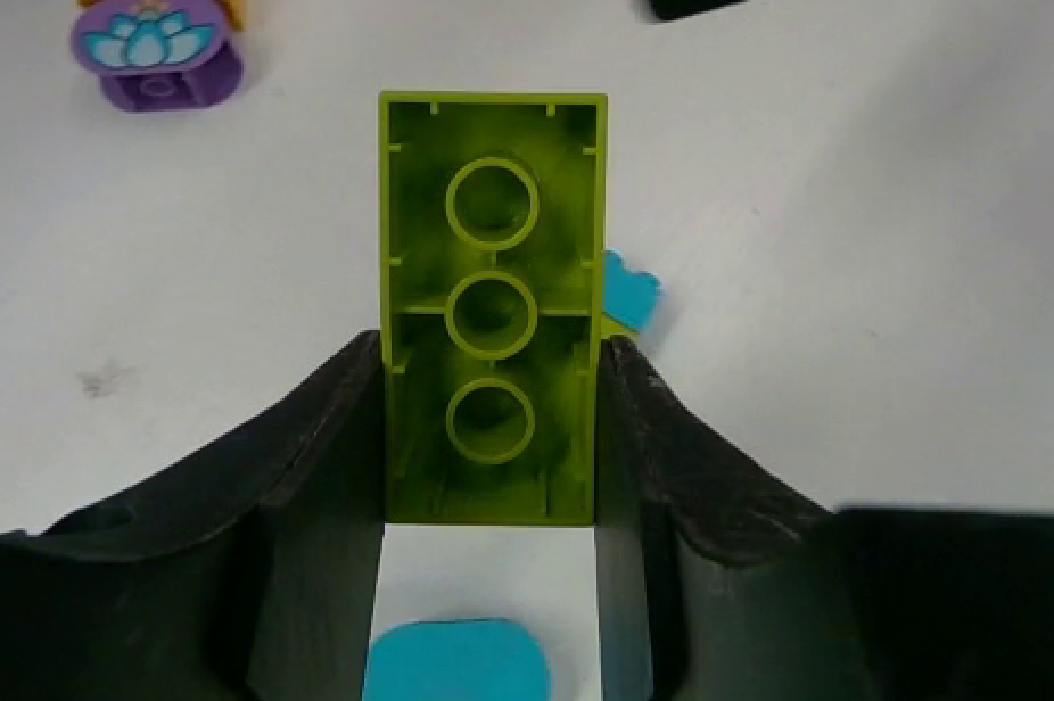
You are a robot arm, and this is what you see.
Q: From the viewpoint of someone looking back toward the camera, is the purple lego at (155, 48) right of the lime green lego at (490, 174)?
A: yes
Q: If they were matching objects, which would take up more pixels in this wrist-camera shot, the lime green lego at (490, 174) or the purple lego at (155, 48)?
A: the lime green lego
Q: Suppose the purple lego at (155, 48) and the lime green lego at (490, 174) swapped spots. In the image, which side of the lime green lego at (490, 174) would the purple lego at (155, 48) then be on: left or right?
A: right
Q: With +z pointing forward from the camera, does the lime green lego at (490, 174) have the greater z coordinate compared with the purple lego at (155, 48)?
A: no
